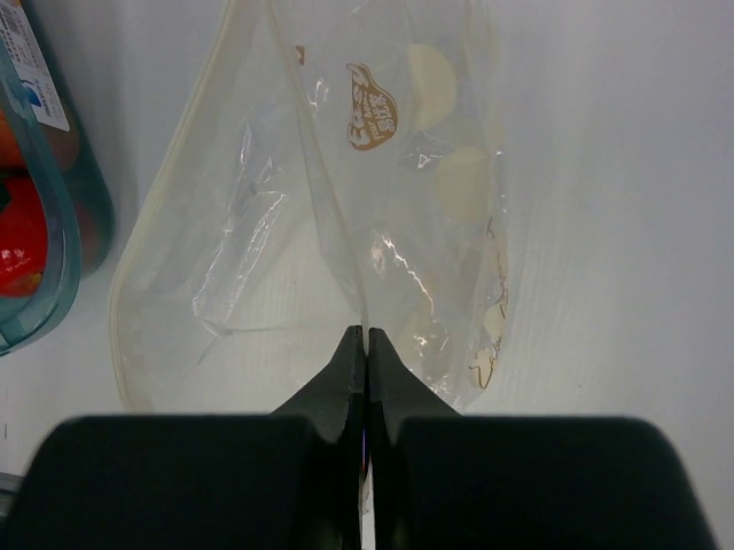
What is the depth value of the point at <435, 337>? 12.6 in
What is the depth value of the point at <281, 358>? 13.7 in
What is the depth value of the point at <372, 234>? 12.4 in
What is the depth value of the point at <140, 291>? 13.7 in
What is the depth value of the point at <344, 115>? 11.9 in
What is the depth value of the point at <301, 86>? 11.9 in
